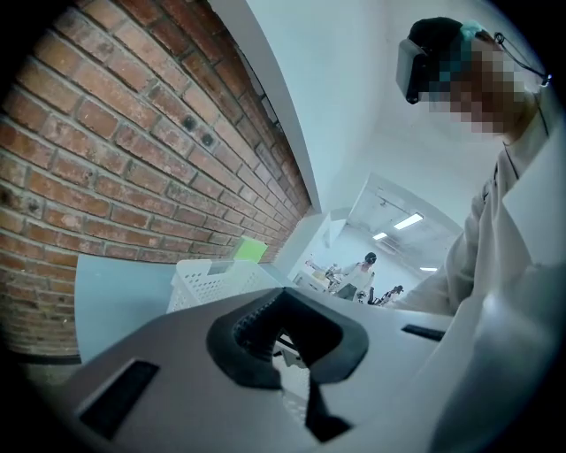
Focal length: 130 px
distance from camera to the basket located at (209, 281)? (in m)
0.273 metres

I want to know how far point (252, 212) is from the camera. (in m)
0.668 metres

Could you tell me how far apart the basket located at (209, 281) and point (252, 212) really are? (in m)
0.439 metres

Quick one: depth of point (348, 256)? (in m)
5.269 metres

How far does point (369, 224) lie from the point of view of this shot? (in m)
4.729 metres

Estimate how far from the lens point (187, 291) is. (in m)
0.155 metres

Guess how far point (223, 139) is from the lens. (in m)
0.360 metres

